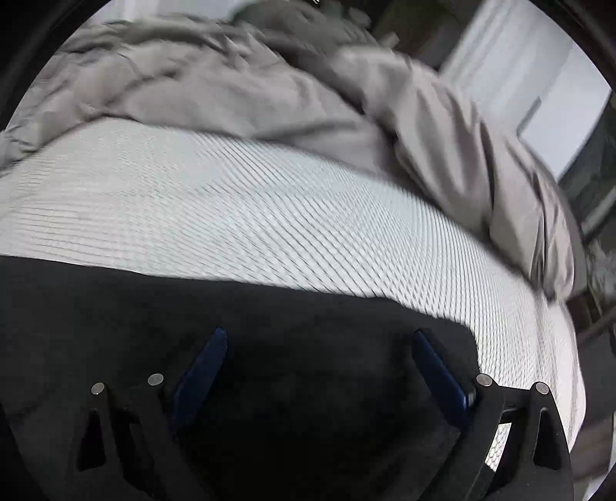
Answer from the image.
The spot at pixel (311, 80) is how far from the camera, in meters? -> 0.290 meters
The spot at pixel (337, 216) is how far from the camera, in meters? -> 0.235 meters
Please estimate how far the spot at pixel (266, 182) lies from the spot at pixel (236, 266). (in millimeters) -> 112 millimeters
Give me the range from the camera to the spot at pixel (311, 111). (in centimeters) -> 30.2 centimeters
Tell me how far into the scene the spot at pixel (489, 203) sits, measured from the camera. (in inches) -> 11.1 inches
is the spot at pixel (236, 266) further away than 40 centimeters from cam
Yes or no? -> no
